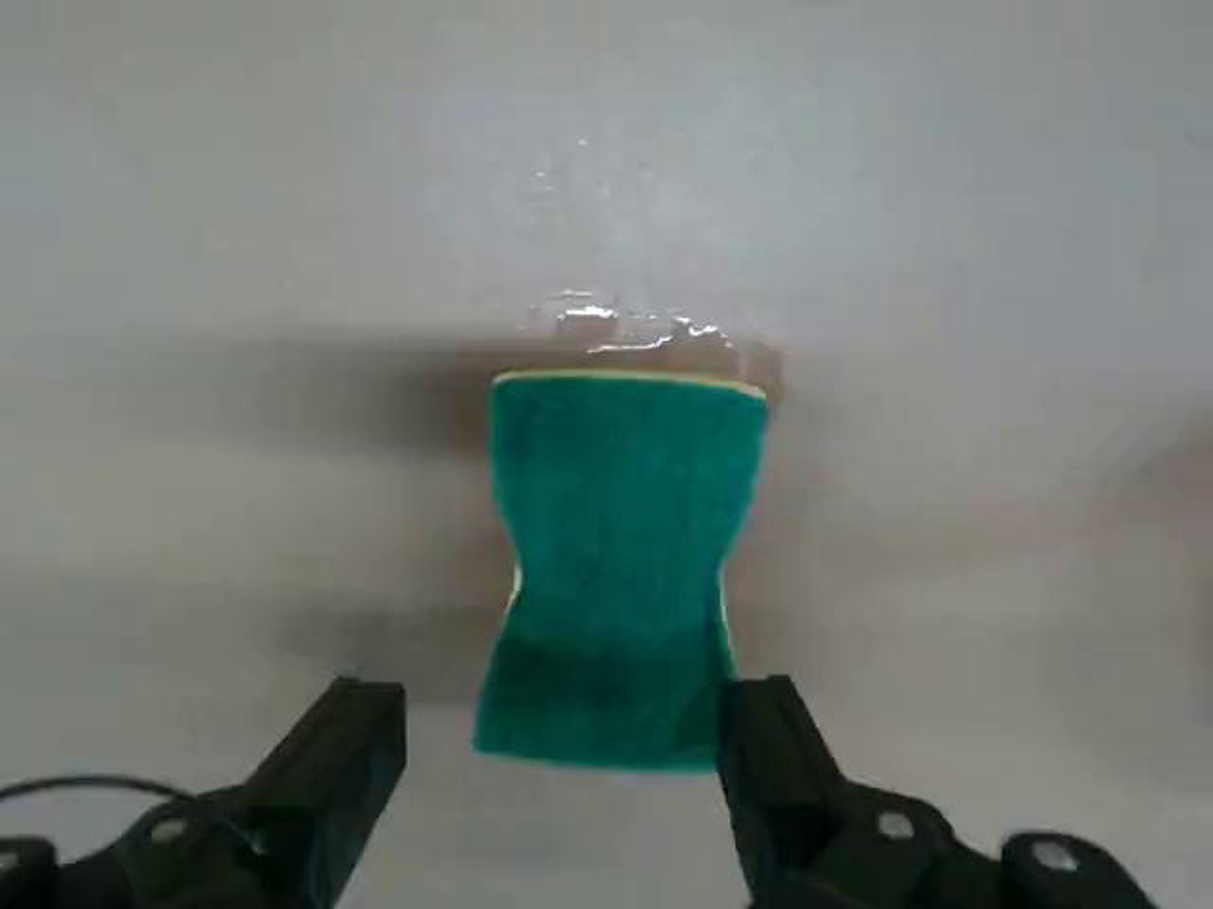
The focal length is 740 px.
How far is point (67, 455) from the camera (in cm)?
20.5
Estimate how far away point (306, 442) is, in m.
0.21
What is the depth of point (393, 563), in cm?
21.5
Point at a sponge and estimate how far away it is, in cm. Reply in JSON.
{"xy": [626, 472], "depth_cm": 18.2}
